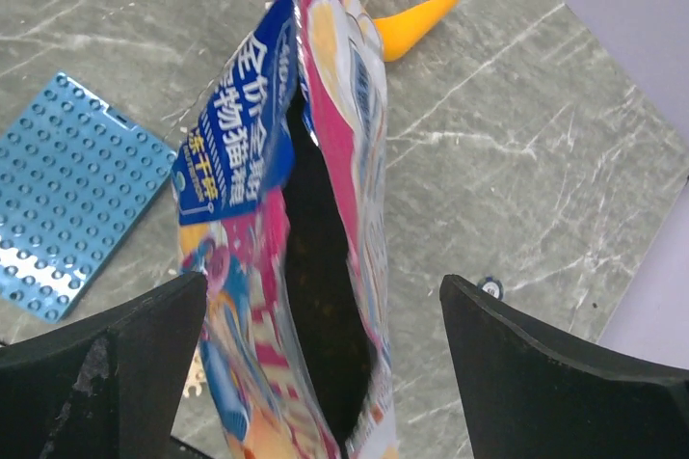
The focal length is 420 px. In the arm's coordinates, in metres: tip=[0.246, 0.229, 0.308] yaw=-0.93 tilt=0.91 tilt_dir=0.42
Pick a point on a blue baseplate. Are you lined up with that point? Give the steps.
Blue baseplate: pixel (27, 230)
Where the gripper would land if lowered straight down: (255, 248)
Offset right in the picture ~ -0.201 m
Offset up in the picture ~ 0.019 m
Picture right, in the arm's axes = (cos(yaw), sin(yaw)) = (cos(-0.93), sin(-0.93)) = (0.598, -0.802)
Picture up, in the arm's axes = (-sin(yaw), cos(yaw)) = (0.802, 0.598)
Move = offset right * picture right + offset up * picture up = -0.201 * (0.598, -0.802) + 0.019 * (0.802, 0.598) = (-0.105, 0.173) m
Target = tip + move = (0.246, 0.229) + (-0.105, 0.173) = (0.141, 0.402) m
Length of the move = sqrt((-0.105)**2 + 0.173**2) = 0.202 m
Lined up (within 0.02 m)? 0.202 >= 0.02, so no
